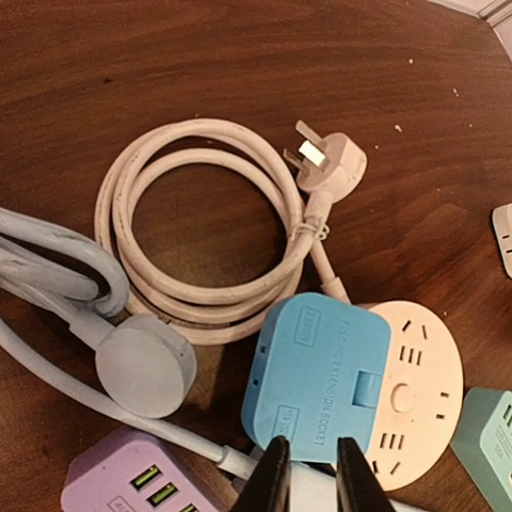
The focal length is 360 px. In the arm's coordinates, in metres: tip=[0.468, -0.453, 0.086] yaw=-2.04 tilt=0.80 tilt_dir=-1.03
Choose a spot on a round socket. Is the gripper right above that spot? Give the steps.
Round socket: pixel (429, 389)
Spot straight below the gripper: (236, 411)
Gap right in the picture ≈ 0.096 m
Gap up in the picture ≈ 0.007 m
Picture right, in the arm's axes = (cos(yaw), sin(yaw)) = (cos(-2.04), sin(-2.04)) = (-0.452, -0.892)
Picture up, in the arm's axes = (-sin(yaw), cos(yaw)) = (0.892, -0.452)
Move = gap right × picture right + gap up × picture up = 0.096 × (-0.452, -0.892) + 0.007 × (0.892, -0.452) = (-0.037, -0.089) m
New position = tip + move = (0.468, -0.453) + (-0.037, -0.089) = (0.431, -0.542) m
Length of the move = √((-0.037)² + (-0.089)²) = 0.096 m
Lined up (within 0.02 m)? 0.096 ≥ 0.02, so no
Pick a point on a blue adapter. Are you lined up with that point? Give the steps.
Blue adapter: pixel (317, 379)
Spot straight below the gripper: (236, 411)
Gap right in the picture ≈ 0.017 m
Gap up in the picture ≈ 0.019 m
Picture right, in the arm's axes = (cos(yaw), sin(yaw)) = (cos(-2.04), sin(-2.04)) = (-0.452, -0.892)
Picture up, in the arm's axes = (-sin(yaw), cos(yaw)) = (0.892, -0.452)
Move = gap right × picture right + gap up × picture up = 0.017 × (-0.452, -0.892) + 0.019 × (0.892, -0.452) = (0.009, -0.024) m
New position = tip + move = (0.468, -0.453) + (0.009, -0.024) = (0.477, -0.477) m
Length of the move = √(0.009² + (-0.024)²) = 0.026 m
Lined up (within 0.02 m)? 0.026 ≥ 0.02, so no
